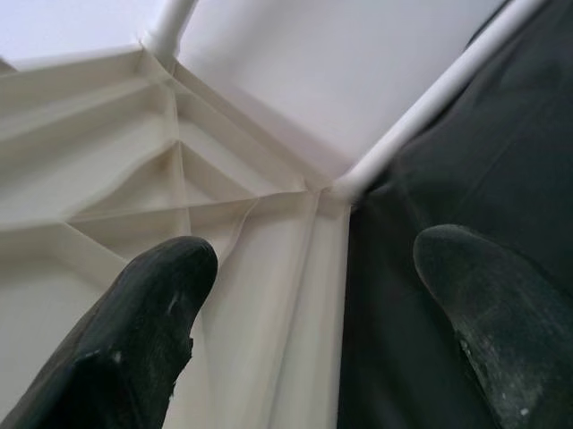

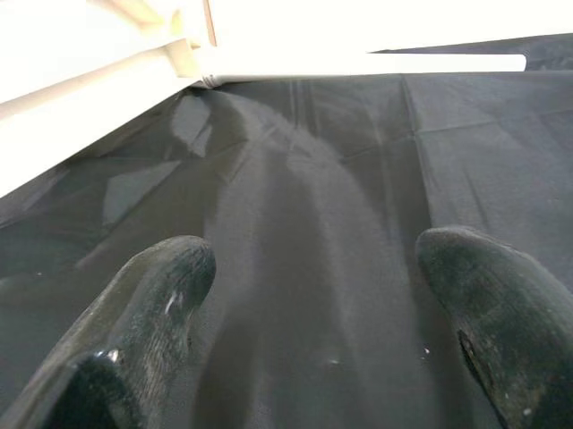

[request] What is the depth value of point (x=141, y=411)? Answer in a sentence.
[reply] It's 6 cm away.
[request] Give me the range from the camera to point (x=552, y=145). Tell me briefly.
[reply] About 20 cm.
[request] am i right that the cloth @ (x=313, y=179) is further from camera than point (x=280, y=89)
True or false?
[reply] False
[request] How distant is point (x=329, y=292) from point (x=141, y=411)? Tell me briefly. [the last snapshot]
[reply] Approximately 10 cm.
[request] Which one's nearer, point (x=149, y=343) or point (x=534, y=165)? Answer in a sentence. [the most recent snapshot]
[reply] Pretty sure it's point (x=149, y=343).
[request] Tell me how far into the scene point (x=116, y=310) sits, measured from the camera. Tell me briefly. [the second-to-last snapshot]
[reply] Around 6 cm.
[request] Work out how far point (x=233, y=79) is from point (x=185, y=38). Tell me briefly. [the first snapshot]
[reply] 9 cm
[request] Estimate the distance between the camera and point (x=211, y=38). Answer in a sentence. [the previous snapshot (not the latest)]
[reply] The depth is 51 cm.
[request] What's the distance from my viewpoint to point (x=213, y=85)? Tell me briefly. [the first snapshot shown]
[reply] Around 53 cm.
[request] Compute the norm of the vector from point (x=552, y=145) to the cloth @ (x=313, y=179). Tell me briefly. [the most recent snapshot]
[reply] Roughly 14 cm.
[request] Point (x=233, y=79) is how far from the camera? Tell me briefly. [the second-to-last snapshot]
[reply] Roughly 53 cm from the viewpoint.
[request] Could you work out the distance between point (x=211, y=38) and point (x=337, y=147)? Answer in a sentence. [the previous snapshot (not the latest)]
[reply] I'd say 24 cm.
